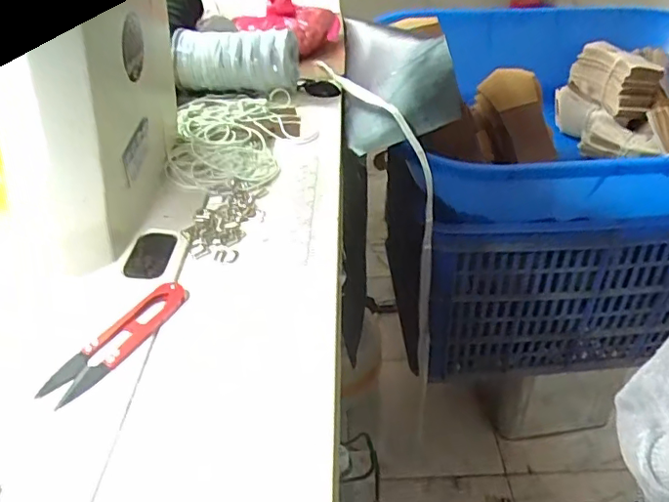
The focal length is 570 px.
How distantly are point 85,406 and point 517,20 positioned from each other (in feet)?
3.275

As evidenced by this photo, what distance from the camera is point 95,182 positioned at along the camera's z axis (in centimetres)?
35.2

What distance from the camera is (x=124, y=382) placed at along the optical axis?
0.309 meters

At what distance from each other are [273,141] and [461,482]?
82.0 centimetres

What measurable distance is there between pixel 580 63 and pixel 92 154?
823 millimetres

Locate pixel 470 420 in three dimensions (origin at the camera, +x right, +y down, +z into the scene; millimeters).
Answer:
(277, 346, 1155)

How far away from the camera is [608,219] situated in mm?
687

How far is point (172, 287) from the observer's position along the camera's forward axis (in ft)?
1.177

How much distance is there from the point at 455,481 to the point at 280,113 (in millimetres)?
812

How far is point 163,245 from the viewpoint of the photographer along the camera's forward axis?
409 millimetres

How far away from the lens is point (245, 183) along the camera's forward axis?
472mm

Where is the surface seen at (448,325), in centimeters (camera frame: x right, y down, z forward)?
(16.4, 10.7, 81.3)

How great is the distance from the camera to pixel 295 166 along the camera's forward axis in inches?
19.54

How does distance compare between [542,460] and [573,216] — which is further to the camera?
[542,460]

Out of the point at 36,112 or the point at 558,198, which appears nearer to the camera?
the point at 36,112

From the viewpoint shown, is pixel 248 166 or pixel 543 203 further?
pixel 543 203

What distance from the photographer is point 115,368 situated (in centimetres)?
31.3

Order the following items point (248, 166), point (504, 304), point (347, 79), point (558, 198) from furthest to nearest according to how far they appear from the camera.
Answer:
point (504, 304), point (558, 198), point (347, 79), point (248, 166)

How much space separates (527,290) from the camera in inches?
30.58

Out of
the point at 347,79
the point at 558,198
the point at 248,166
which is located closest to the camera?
the point at 248,166

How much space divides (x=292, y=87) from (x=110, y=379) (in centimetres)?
39.7

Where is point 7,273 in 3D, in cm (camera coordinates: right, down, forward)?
(-19.1, 1.3, 33.0)

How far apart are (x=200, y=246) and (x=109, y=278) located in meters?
0.066
